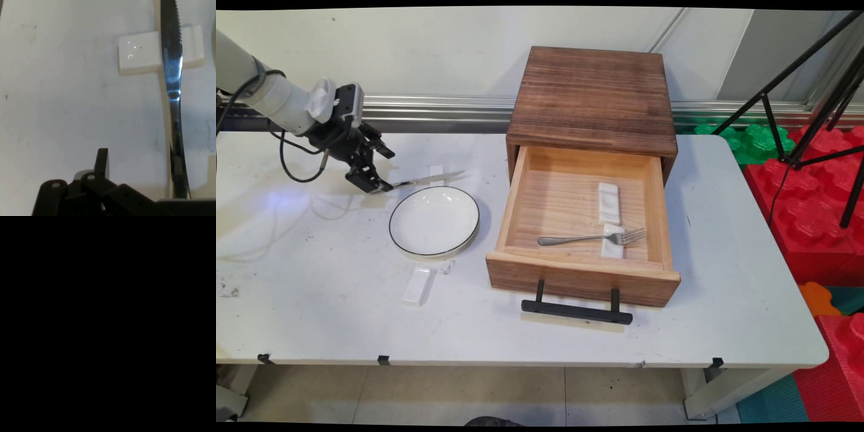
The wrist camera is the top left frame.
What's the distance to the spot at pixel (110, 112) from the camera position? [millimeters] 256mm
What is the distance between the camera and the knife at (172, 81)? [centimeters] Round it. 24cm
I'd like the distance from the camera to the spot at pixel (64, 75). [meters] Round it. 0.28m
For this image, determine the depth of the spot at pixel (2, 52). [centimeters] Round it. 30cm
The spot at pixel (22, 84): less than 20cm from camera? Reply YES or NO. NO
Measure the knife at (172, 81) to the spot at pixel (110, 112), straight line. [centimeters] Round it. 6cm
